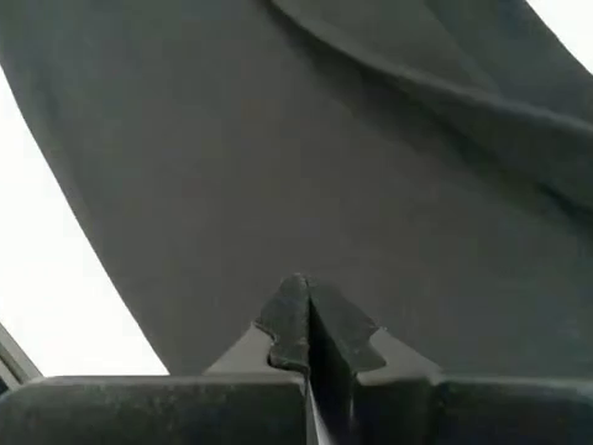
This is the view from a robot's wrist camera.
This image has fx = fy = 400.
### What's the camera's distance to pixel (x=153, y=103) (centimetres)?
I'd estimate 20.6 centimetres.

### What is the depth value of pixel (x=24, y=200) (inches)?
About 8.5 inches.

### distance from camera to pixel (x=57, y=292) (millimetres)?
206 millimetres, roughly.

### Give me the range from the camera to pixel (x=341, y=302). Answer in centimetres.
Approximately 8.7 centimetres.

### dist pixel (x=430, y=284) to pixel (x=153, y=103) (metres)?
That's roughly 0.162 metres.

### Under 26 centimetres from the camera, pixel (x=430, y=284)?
Yep.

